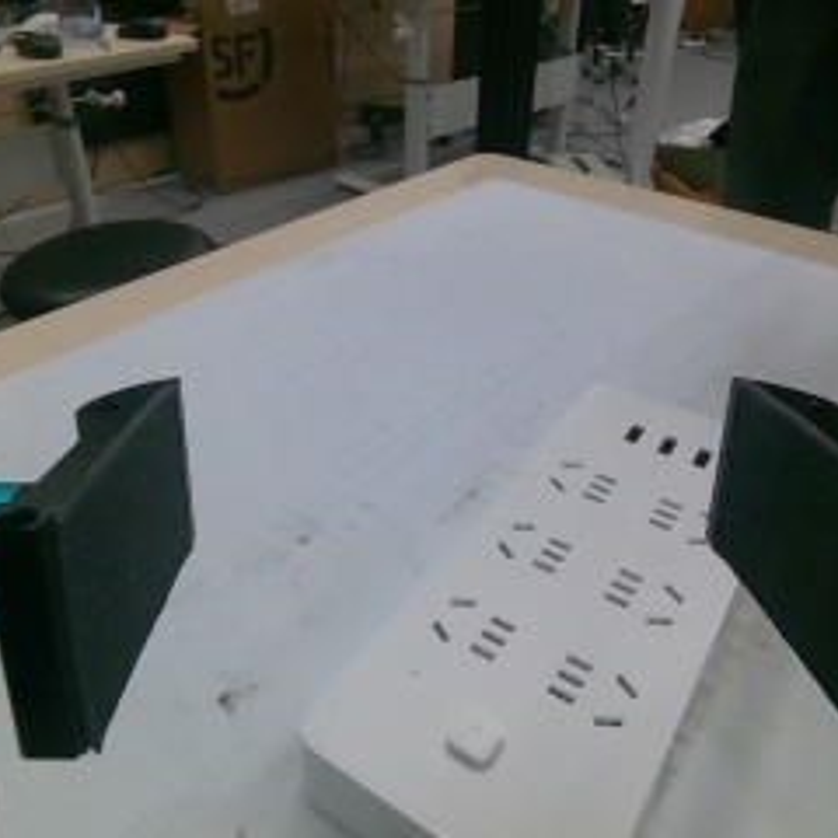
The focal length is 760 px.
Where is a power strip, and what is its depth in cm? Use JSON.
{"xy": [553, 630], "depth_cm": 23.2}
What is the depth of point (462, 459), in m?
0.347
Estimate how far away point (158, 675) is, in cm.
25.4
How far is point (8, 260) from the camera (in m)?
2.138
